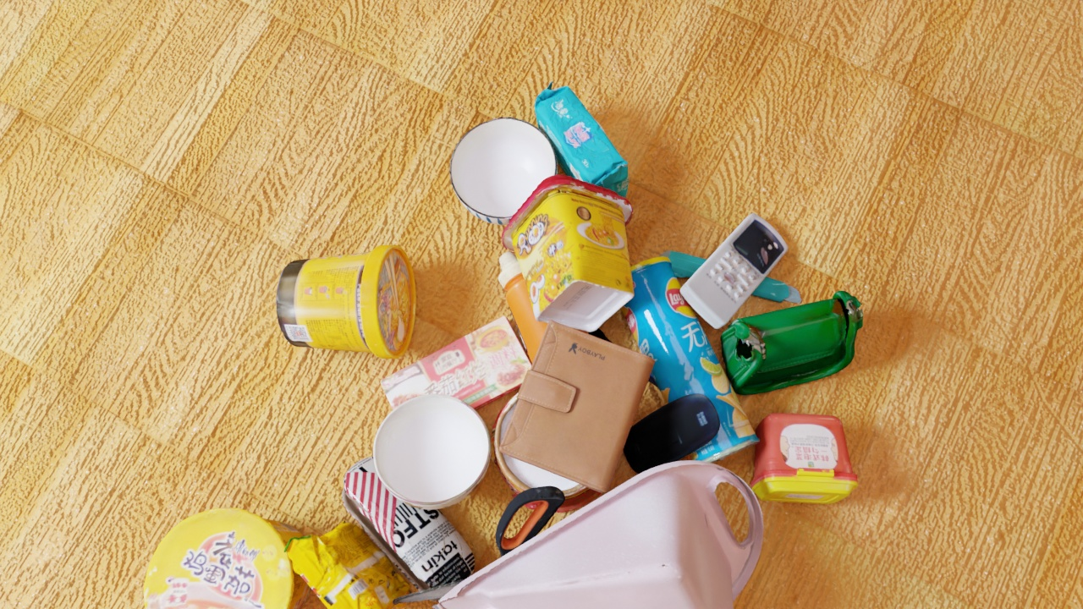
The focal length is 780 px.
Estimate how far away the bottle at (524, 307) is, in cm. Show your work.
Opposite edges: (503, 253), (539, 346)
Real span across the line of sight ~ 10.7 cm
Span in pixels = sqrt((539 - 503)**2 + (346 - 253)**2) = 100 px
Depth = focal length * real span / span in pixels = 780 * 10.7 / 100 = 83.5 cm
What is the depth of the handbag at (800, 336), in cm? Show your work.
Opposite edges: (724, 363), (862, 325)
Real span across the line of sight ~ 14.4 cm
Span in pixels = sqrt((862 - 724)**2 + (363 - 325)**2) = 143 px
Depth = focal length * real span / span in pixels = 780 * 14.4 / 143 = 78.5 cm
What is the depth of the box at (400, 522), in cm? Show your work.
Opposite edges: (364, 458), (438, 598)
Real span across the line of sight ~ 16.2 cm
Span in pixels = sqrt((438 - 364)**2 + (598 - 458)**2) = 158 px
Depth = focal length * real span / span in pixels = 780 * 16.2 / 158 = 80.0 cm
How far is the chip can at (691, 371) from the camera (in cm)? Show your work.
Opposite edges: (633, 266), (727, 455)
Real span across the line of sight ~ 21.7 cm
Span in pixels = sqrt((727 - 633)**2 + (455 - 266)**2) = 211 px
Depth = focal length * real span / span in pixels = 780 * 21.7 / 211 = 80.2 cm
